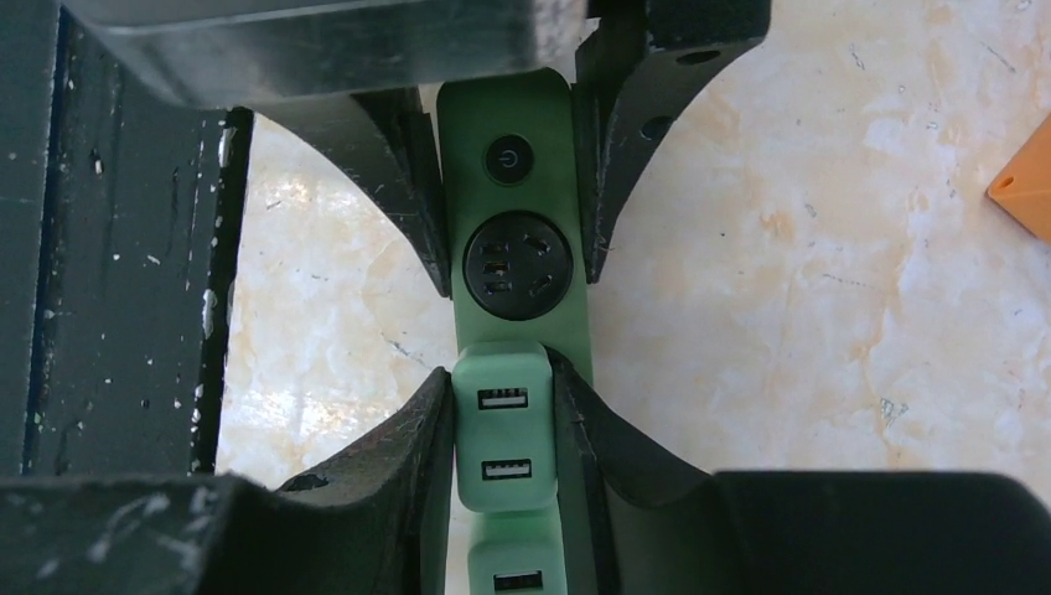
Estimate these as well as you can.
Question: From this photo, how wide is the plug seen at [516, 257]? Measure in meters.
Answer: 0.035m wide.

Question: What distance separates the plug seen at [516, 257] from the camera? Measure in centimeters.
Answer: Close to 17.6cm.

